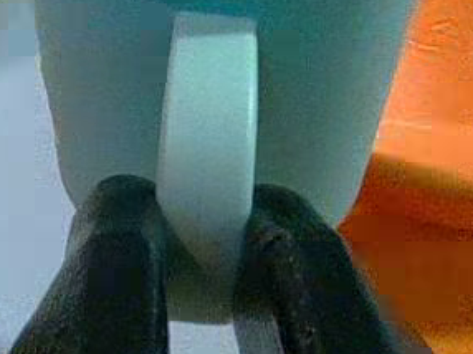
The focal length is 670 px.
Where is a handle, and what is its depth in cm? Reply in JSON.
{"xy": [204, 179], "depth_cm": 8.4}
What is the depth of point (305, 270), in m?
0.069
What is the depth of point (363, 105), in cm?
12.0
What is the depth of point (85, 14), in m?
0.107
